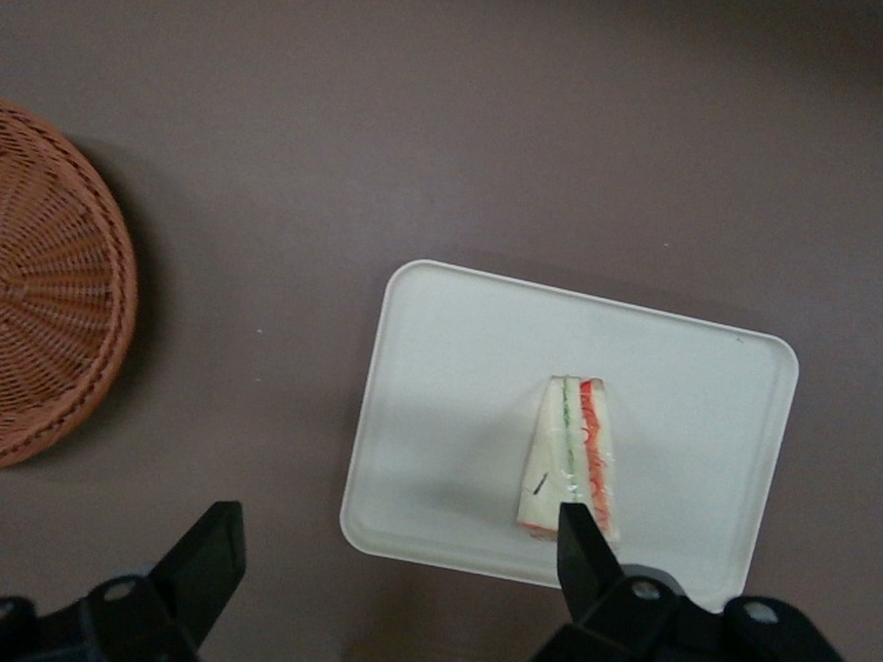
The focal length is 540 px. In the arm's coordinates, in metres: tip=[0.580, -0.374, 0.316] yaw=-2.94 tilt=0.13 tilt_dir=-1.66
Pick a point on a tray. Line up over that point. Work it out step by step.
Tray: pixel (442, 413)
Where the gripper would land: (416, 383)
Offset right in the picture ≈ 0.023 m
Offset up in the picture ≈ -0.027 m
Picture right, in the arm's axes = (cos(yaw), sin(yaw)) = (cos(-2.94), sin(-2.94)) = (-0.980, -0.200)
Picture up, in the arm's axes = (-sin(yaw), cos(yaw)) = (0.200, -0.980)
Move = offset right × picture right + offset up × picture up = 0.023 × (-0.980, -0.200) + (-0.027) × (0.200, -0.980) = (-0.028, 0.022) m
New position = tip + move = (0.580, -0.374) + (-0.028, 0.022) = (0.552, -0.352) m
Length of the move = √((-0.028)² + 0.022²) = 0.036 m
Lined up to begin with (within 0.02 m)? 0.036 ≥ 0.02, so no
